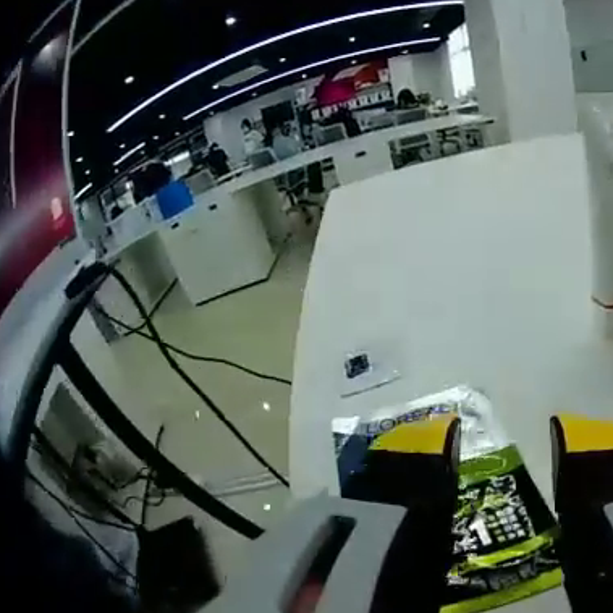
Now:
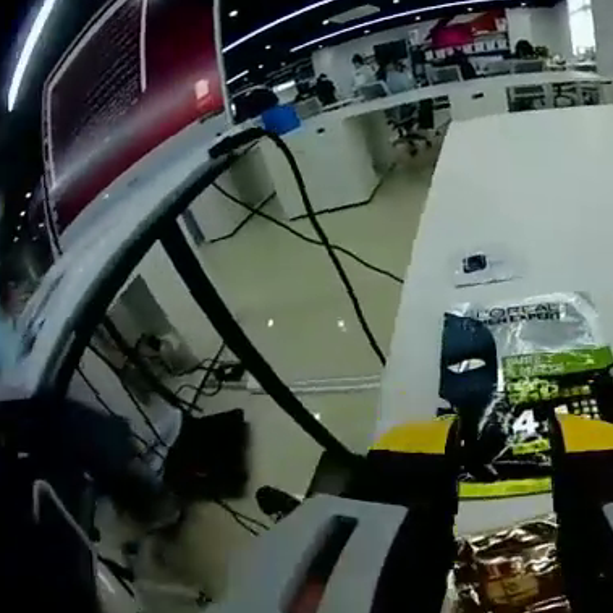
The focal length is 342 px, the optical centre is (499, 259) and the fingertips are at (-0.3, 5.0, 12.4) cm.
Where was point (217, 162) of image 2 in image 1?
[76, 301]
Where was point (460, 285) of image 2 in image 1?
[345, 395]
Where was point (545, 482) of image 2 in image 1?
[475, 603]
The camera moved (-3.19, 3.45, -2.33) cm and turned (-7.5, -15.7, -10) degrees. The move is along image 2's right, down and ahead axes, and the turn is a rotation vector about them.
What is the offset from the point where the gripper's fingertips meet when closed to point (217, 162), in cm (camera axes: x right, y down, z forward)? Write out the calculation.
Match in image 1: (76, 301)
Lens distortion: too large to triangulate
Depth ≈ 16.4 cm
Right of the camera ≈ -18.9 cm
Down from the camera ≈ -6.5 cm
From the fingertips = (right, down, depth) - fingertips = (-18.9, -6.5, 16.4) - (-0.3, 5.0, 12.4) = (-18.6, -11.5, 4.0) cm
If I closed now, would that point be between the fingertips? no
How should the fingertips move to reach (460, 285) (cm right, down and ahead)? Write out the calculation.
Match in image 1: (345, 395)
Lens distortion: too large to triangulate
Depth ≈ 30.7 cm
Right of the camera = (x - centre x) * depth / focal length = (460 - 499) * 30.7 / 342 = -3.5 cm
Down from the camera = (y - centre y) * depth / focal length = (285 - 259) * 30.7 / 342 = 2.3 cm
From the fingertips = (right, down, depth) - fingertips = (-3.5, 2.3, 30.7) - (-0.3, 5.0, 12.4) = (-3.2, -2.7, 18.3) cm
If I closed now, would that point be between the fingertips? no
